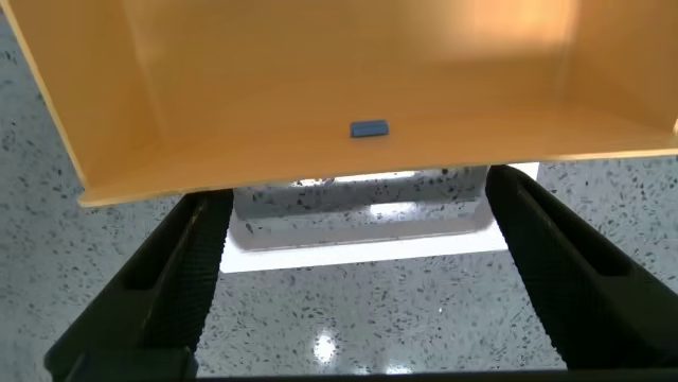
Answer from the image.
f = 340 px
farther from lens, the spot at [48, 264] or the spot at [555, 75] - The spot at [48, 264]
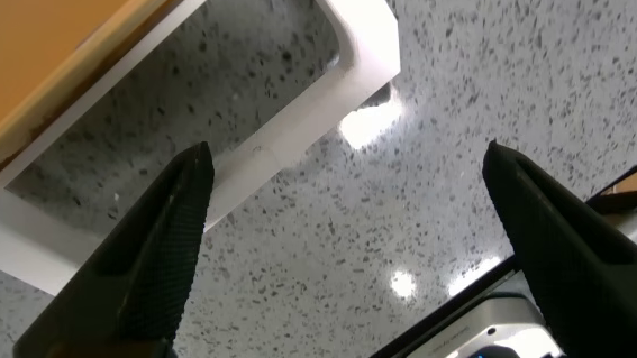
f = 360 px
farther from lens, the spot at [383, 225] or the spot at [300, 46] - The spot at [383, 225]
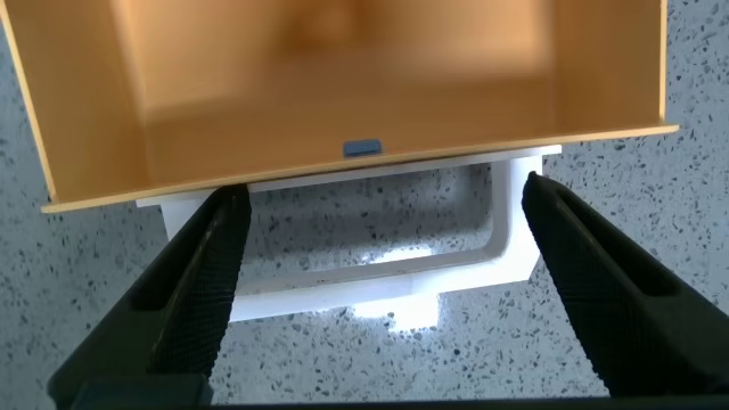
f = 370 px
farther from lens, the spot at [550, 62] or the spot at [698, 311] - The spot at [550, 62]
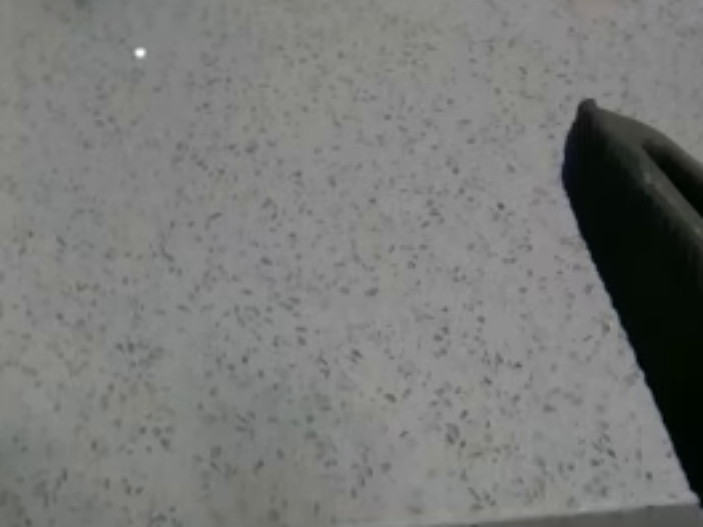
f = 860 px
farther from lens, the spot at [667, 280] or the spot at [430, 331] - The spot at [430, 331]
